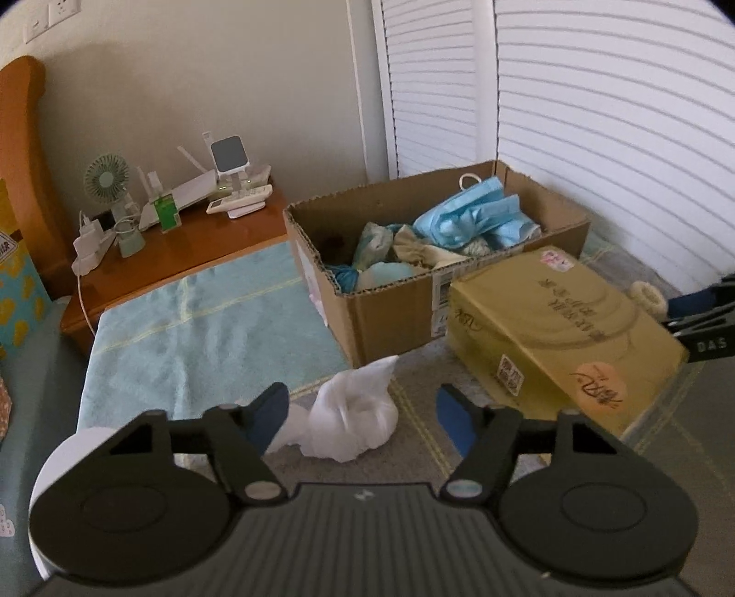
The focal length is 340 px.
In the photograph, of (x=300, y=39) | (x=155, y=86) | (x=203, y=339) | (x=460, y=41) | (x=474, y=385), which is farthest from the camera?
(x=300, y=39)

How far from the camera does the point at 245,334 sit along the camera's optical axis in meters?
0.267

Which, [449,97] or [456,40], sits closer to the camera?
[456,40]

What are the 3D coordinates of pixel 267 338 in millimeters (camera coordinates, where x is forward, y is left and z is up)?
(261, 75, -23)

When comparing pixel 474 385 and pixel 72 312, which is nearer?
pixel 474 385

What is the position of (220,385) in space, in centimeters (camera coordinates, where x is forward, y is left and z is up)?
(22.8, 10.4, -5.6)

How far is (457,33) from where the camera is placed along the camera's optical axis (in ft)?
1.412

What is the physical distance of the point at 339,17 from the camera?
62.9 centimetres

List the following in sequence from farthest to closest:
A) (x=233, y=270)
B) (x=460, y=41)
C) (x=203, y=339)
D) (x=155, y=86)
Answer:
(x=155, y=86), (x=460, y=41), (x=233, y=270), (x=203, y=339)

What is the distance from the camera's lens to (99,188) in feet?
1.547

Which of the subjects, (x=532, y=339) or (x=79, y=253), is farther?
(x=79, y=253)

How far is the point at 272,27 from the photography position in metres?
0.595

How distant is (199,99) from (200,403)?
75.4cm

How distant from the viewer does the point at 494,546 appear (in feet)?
0.140

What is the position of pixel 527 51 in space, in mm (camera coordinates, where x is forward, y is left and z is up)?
(310, -211, 331)

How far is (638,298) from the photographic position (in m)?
0.205

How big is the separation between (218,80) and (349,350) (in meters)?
0.779

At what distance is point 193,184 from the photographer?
67.5 centimetres

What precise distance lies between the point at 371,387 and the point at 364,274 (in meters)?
0.083

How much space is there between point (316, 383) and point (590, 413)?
0.544 ft

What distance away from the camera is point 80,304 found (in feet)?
1.476

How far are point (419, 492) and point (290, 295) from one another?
0.256m

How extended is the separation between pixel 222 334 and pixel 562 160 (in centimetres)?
43.3
